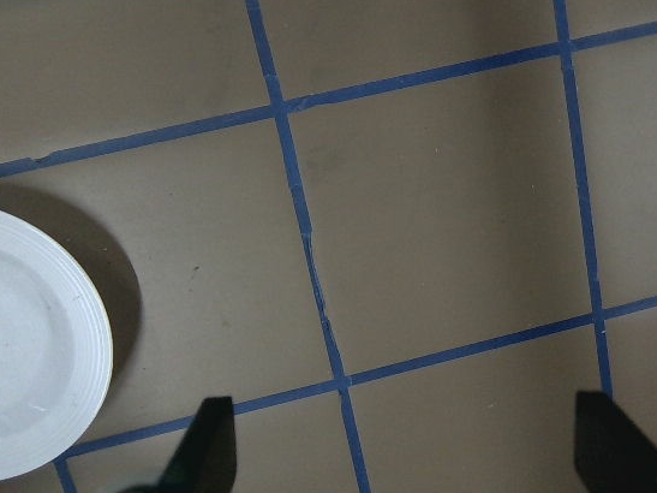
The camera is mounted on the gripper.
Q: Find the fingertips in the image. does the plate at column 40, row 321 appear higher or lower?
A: higher
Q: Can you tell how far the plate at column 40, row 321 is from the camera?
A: ~0.438 metres
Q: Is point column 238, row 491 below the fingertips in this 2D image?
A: yes
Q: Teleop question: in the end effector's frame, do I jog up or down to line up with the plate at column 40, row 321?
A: down
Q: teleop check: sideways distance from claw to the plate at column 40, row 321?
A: 0.264 metres left
